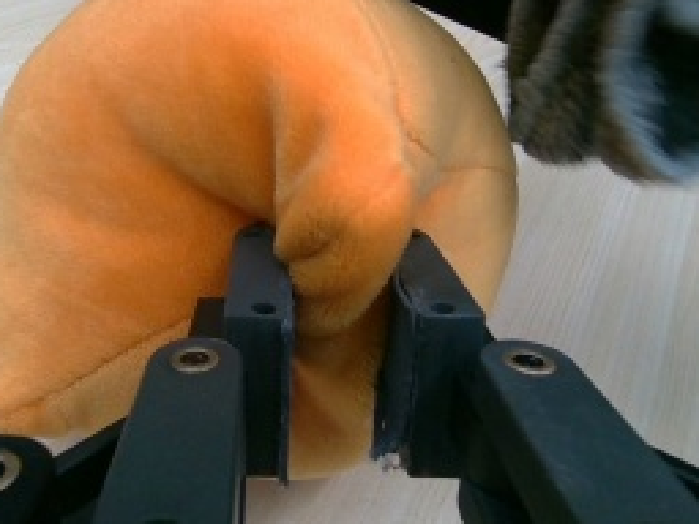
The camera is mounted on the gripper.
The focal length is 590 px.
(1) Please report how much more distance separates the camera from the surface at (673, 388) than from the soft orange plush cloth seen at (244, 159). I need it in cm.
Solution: 14.2 cm
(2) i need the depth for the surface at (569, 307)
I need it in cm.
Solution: 24.7 cm
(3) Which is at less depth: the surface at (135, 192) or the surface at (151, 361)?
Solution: The surface at (151, 361)
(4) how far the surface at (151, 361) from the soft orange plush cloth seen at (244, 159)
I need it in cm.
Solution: 3.5 cm
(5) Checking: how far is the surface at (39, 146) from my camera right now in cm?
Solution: 9.5 cm
